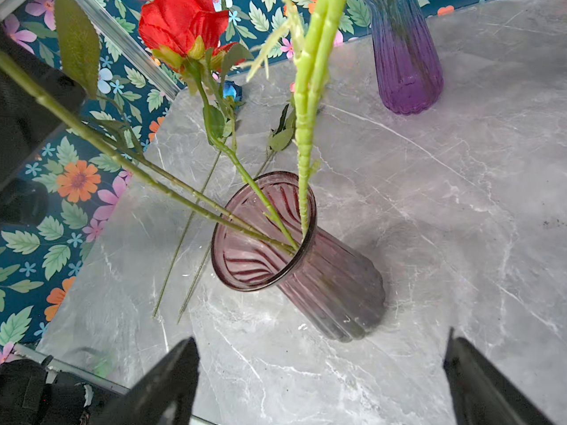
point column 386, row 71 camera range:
42.9 centimetres.
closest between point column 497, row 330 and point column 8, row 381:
Point column 497, row 330.
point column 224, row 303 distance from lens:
50.5 centimetres.
